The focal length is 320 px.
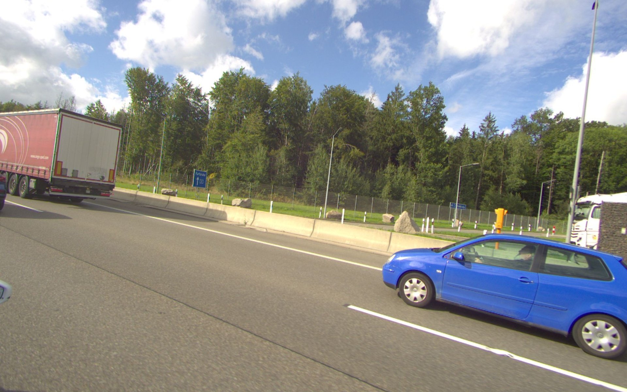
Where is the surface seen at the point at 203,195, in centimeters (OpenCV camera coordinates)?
(-1420, -119, 4107)

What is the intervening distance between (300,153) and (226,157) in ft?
62.3

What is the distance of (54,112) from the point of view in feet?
44.7

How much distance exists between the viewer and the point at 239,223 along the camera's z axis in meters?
16.1

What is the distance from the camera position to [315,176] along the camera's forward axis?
1921 inches

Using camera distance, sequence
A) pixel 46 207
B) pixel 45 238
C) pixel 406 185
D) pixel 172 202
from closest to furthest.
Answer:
pixel 45 238, pixel 46 207, pixel 172 202, pixel 406 185

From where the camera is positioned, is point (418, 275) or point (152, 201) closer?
point (418, 275)

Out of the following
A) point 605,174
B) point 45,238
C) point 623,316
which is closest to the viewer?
point 623,316

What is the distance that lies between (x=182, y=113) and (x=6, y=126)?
5752cm

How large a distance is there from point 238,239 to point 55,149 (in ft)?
30.1

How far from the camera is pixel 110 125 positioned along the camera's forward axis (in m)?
14.2

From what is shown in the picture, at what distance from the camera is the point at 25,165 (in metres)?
14.8

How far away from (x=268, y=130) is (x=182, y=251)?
57.9 metres

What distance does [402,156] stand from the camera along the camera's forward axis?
250 feet

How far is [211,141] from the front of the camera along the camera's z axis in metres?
64.4

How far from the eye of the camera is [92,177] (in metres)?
13.8

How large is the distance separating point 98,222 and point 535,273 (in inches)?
466

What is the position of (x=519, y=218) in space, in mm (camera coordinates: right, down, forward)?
(42735, 2812, 67382)

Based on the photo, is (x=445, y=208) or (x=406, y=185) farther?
(x=445, y=208)

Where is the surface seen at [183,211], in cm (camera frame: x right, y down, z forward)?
(-760, 39, 1867)

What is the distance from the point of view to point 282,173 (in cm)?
5149

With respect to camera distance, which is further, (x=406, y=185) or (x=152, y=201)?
(x=406, y=185)

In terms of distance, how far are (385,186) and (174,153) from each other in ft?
150
